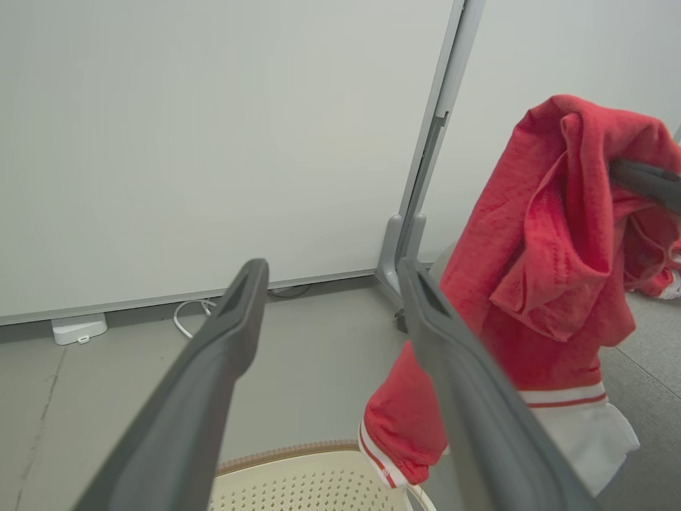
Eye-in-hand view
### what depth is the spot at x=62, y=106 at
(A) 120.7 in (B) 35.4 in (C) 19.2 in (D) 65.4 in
C

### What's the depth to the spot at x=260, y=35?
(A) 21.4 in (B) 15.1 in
A

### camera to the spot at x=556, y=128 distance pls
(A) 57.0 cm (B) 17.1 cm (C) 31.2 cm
B

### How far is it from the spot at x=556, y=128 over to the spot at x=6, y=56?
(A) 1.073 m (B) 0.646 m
B

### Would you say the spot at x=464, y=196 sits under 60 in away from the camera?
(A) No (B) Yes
B

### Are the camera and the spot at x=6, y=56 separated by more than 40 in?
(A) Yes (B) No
B

